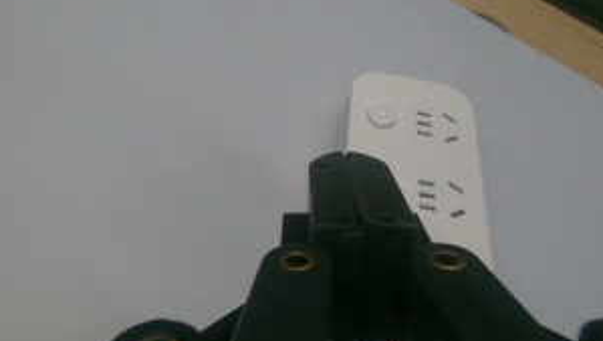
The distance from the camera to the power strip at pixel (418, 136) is 0.219 metres.
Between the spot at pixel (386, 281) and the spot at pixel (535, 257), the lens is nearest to the spot at pixel (386, 281).
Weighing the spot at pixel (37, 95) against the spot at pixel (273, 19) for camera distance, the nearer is the spot at pixel (37, 95).
